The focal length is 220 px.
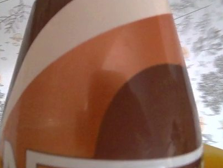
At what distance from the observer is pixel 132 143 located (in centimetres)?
5.4

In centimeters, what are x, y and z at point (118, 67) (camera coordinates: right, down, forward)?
(0.2, -0.4, 5.6)

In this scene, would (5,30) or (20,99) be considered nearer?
(20,99)

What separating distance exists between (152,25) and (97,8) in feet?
0.05

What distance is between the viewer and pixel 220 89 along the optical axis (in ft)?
1.08

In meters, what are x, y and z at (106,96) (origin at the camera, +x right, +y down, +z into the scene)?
(-0.001, 0.003, 0.055)

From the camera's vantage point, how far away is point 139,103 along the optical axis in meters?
0.06

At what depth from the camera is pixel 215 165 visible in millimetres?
72

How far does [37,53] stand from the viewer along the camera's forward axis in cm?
5.9

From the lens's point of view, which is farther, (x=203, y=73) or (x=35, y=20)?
(x=203, y=73)

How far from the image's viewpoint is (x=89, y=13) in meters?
0.06

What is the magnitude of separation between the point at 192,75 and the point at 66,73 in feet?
0.96

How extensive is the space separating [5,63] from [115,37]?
0.22 m

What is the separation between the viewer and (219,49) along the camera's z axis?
34.4 centimetres

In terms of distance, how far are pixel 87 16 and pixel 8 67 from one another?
0.21 meters

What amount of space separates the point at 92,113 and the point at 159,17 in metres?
0.03

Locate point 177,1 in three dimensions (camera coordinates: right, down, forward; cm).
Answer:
(10.3, -12.8, 33.7)

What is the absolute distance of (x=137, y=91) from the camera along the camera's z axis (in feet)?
0.18

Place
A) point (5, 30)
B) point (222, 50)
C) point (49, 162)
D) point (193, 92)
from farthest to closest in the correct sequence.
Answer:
point (222, 50) > point (193, 92) > point (5, 30) > point (49, 162)

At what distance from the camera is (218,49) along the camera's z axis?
13.50 inches

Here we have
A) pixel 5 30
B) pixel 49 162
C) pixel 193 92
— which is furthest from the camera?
pixel 193 92

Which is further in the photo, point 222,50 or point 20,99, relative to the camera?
point 222,50

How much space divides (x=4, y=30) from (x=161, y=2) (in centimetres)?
23.3
